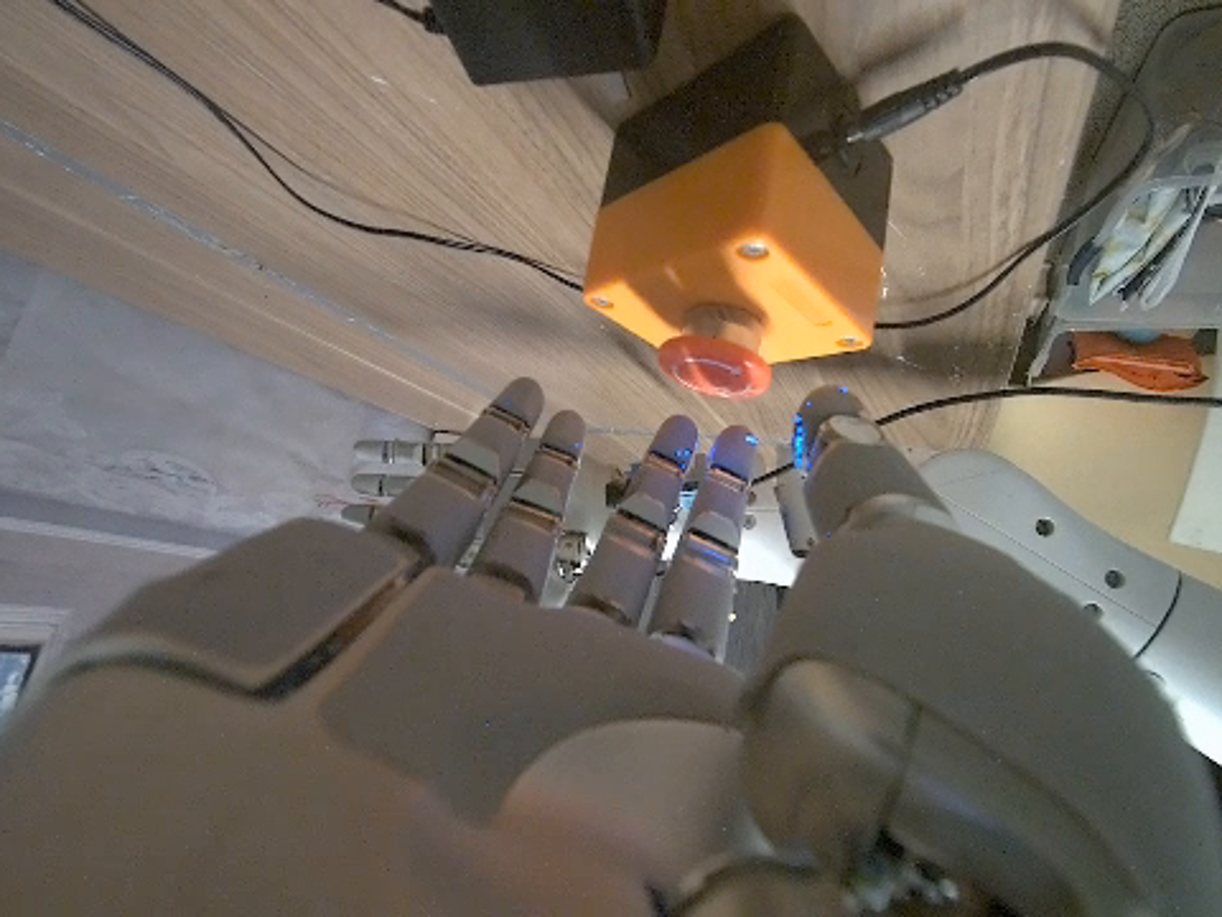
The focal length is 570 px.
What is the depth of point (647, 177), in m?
0.190
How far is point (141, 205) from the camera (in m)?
0.350
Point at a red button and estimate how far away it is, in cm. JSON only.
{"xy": [716, 362], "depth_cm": 18.6}
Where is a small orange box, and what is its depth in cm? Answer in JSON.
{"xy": [742, 215], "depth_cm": 15.7}
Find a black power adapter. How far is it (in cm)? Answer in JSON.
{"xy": [551, 34], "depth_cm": 14.6}
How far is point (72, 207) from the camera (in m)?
0.374
